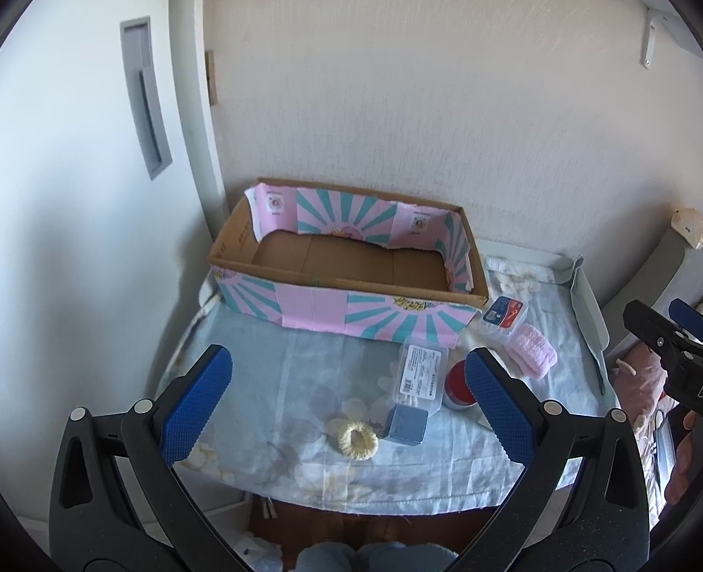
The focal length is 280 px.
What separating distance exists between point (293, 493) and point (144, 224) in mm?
341

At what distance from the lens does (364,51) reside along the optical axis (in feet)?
0.771

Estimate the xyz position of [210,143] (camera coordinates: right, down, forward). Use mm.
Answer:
(-190, -189, 302)

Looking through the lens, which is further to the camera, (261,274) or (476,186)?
(476,186)

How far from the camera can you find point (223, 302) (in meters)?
0.359

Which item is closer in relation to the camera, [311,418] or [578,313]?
[311,418]

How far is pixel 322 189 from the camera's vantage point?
1.263 feet

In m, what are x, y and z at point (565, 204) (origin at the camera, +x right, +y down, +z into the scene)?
(0.367, -0.134, 0.354)

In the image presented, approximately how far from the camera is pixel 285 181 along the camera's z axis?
1.272 ft

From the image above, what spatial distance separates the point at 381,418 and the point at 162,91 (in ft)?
1.502

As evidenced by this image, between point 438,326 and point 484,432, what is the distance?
0.149 metres

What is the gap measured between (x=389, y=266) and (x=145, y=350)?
0.368m

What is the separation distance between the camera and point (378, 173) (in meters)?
0.375

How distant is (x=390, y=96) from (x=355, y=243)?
0.766 feet

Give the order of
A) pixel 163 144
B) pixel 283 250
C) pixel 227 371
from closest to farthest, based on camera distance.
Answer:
1. pixel 227 371
2. pixel 163 144
3. pixel 283 250

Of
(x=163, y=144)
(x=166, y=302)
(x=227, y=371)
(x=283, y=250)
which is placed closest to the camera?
(x=227, y=371)

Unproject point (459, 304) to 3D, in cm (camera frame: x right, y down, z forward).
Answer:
(11.8, 2.1, 28.8)

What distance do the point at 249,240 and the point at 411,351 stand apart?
265 millimetres

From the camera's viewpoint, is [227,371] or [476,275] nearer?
[227,371]

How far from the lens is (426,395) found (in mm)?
284

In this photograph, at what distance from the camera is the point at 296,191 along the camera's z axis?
15.34 inches

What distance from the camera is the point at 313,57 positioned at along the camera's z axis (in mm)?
243

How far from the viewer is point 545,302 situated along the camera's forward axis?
409 mm
